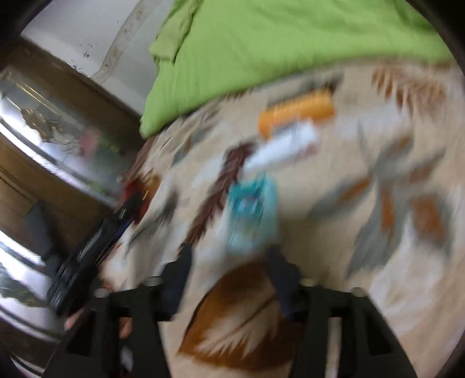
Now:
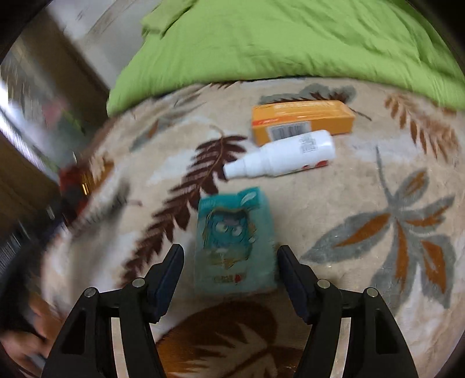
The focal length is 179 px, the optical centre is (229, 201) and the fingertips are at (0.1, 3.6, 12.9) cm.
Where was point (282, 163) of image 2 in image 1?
[281, 154]
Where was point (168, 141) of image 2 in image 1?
[202, 151]
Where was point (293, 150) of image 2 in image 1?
[286, 142]
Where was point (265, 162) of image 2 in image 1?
[269, 155]
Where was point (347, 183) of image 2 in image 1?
[334, 159]
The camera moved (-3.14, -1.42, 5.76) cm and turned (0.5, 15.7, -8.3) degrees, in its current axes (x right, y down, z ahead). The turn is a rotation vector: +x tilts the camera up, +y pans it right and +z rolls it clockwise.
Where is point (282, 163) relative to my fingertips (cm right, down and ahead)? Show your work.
Same point in image 1: (281, 154)
Lens distortion: small
Corrected for the turn = (281, 154) rotated by (-0.5, -15.7, 8.3) degrees = (236, 162)
Parallax in x = 236 − 282 = -46 px
Pixels from centre = 236 − 229 = 7 px
Depth = (focal length × move right − pixels from centre × move ahead) / parallax = (179 × (-3.14) − 7 × 5.76) / (-46) = (-562.06 − 40.32) / (-46) = -602.38 / (-46) = 13.1 cm
Right of the camera ≈ 4.1 cm
Down from the camera ≈ -2.9 cm
From the fingertips = (right, down, depth) − fingertips = (4.1, -2.9, 13.1) − (0.1, 3.6, 12.9) = (4.0, -6.5, 0.2) cm
If I closed now, would that point be between the fingertips? no
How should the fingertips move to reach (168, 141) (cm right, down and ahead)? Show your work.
Same point in image 1: (202, 151)
Lens distortion: too large to triangulate
Depth ≈ 22.4 cm
Right of the camera ≈ -8.3 cm
Down from the camera ≈ -8.1 cm
From the fingertips = (right, down, depth) − fingertips = (-8.3, -8.1, 22.4) − (0.1, 3.6, 12.9) = (-8.4, -11.7, 9.5) cm
If I closed now, would that point be between the fingertips? no
